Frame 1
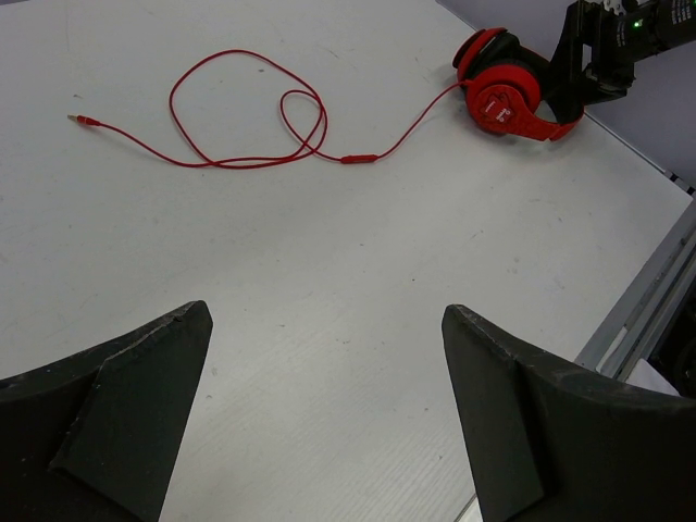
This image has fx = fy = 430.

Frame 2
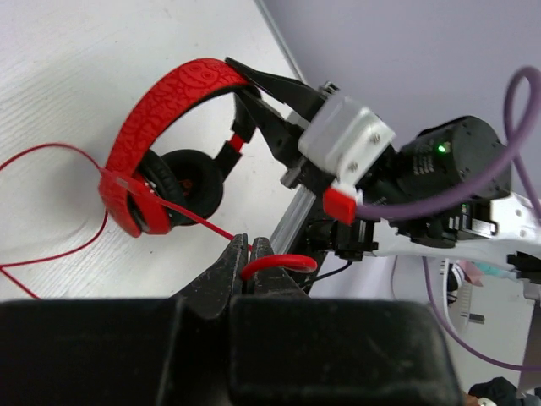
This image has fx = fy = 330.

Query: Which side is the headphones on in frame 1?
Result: right
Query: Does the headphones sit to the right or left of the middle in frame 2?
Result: left
